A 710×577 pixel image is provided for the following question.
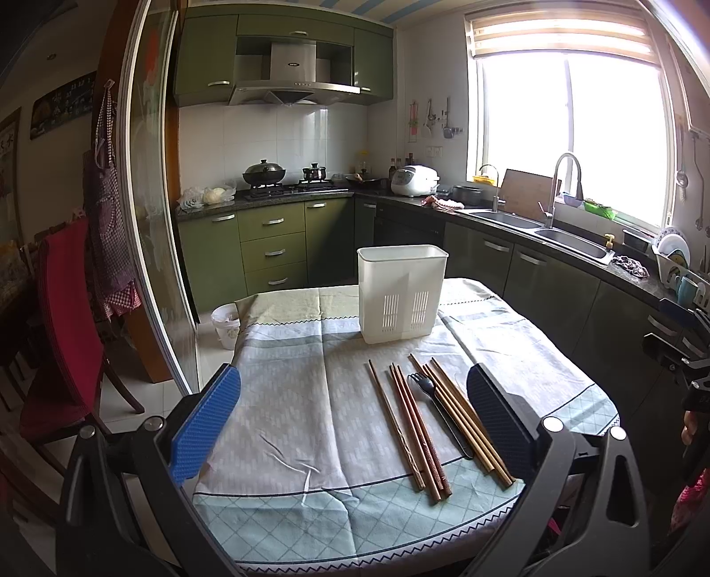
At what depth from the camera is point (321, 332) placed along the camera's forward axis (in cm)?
50.7

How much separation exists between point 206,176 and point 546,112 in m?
2.474

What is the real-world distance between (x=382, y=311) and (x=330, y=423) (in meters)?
0.201

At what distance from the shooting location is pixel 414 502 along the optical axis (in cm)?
21.9

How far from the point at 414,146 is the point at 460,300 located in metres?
1.836

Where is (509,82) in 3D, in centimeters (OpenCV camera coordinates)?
(105.7, -140.2, 120.2)

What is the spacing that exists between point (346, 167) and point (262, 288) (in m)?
1.374

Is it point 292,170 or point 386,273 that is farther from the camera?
point 292,170

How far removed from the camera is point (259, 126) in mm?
1862

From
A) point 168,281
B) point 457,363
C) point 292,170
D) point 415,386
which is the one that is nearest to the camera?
point 415,386

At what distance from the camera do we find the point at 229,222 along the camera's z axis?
1586 mm

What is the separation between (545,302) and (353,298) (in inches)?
31.86

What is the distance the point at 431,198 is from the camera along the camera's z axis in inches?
51.72

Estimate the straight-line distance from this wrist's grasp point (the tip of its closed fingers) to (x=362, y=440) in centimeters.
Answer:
22.5

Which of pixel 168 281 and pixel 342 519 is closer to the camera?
pixel 342 519

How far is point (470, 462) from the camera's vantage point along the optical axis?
0.257m

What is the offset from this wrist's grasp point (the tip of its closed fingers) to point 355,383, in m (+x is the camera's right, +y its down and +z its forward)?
(0.004, 0.103, 0.261)

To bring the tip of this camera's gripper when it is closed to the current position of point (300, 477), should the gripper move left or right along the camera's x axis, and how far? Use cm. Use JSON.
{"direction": "left", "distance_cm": 5.8}

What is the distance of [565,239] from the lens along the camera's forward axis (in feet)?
3.446

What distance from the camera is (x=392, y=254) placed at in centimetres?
46.4

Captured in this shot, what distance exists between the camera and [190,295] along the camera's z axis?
1.650 meters

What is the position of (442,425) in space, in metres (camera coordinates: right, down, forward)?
(0.118, 0.177, 0.315)

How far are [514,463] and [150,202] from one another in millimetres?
1263

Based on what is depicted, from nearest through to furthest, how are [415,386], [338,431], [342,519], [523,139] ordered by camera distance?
[342,519], [338,431], [415,386], [523,139]

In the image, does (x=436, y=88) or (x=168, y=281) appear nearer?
(x=168, y=281)

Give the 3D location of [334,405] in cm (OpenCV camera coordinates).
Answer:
(-2.5, 15.7, 35.3)

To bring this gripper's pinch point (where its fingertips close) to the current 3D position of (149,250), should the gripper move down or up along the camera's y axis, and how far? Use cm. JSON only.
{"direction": "up", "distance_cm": 18.2}
